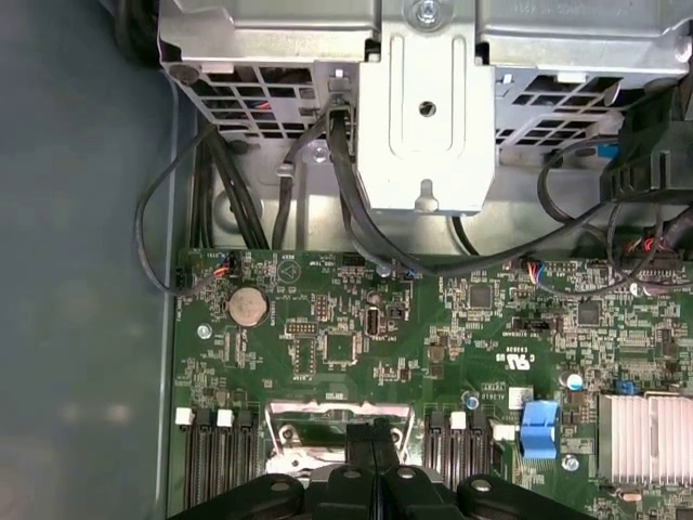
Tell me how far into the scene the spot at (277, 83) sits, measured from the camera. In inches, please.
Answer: 6.9 in
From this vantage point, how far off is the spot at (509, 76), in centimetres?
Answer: 15.9 cm
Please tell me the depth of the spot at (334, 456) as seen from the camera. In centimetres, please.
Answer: 21.3 cm
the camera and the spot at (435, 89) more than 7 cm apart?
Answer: Yes
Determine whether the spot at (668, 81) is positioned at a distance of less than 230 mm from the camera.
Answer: Yes
